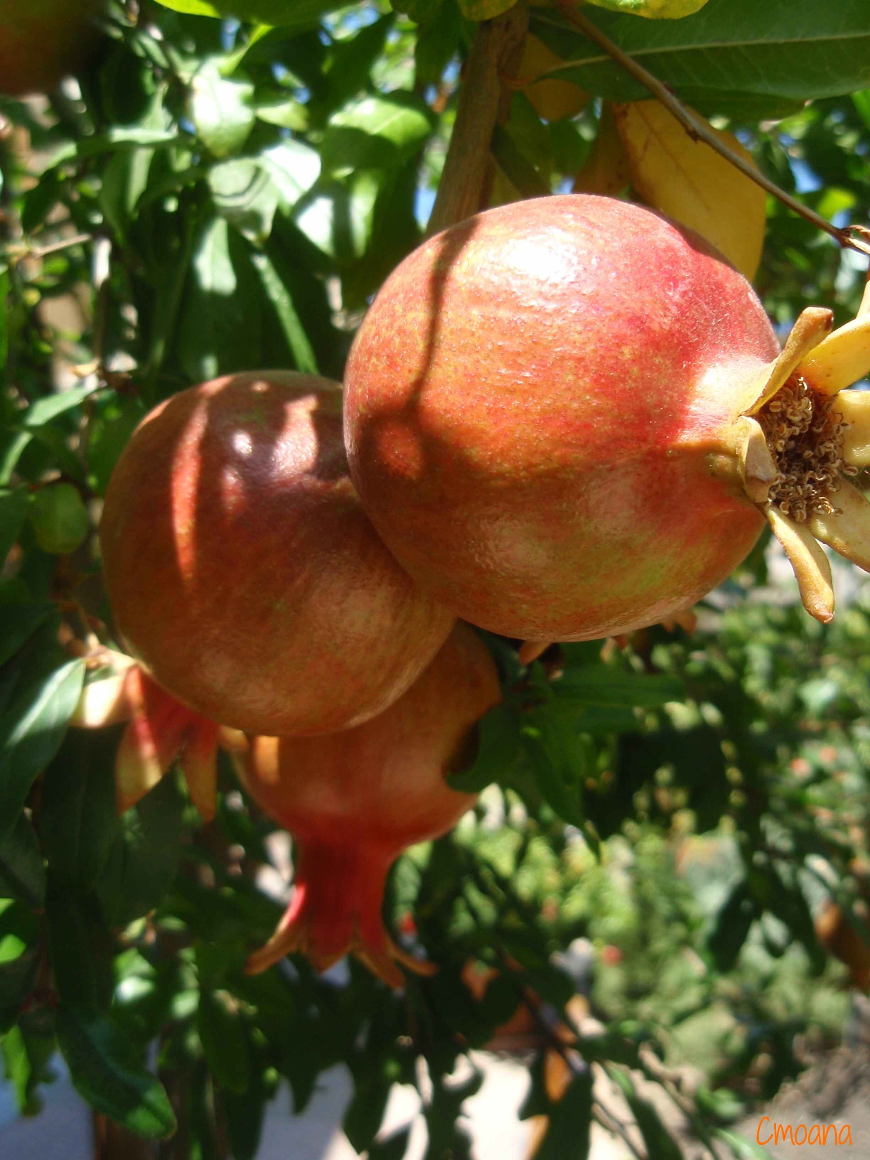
the brown stamen remnant seen at (804,450) vs the yellow leaf seen at (694,182) farther = the yellow leaf
the ripe red pomegranate seen at (260,563) range from camera = 267 millimetres
true distance the yellow leaf seen at (694,182) to the spot at pixel (483,298) = 90 millimetres
the spot at pixel (600,326) depth estimate = 227 millimetres
viewer distance to the green leaf seen at (80,806) = 321 millimetres
Euclidean the pomegranate seen at (368,804)–the brown stamen remnant seen at (804,450) = 133 millimetres
the pomegranate seen at (368,804) distance from lens = 317 millimetres
the spot at pixel (166,531) observed depth = 272 millimetres
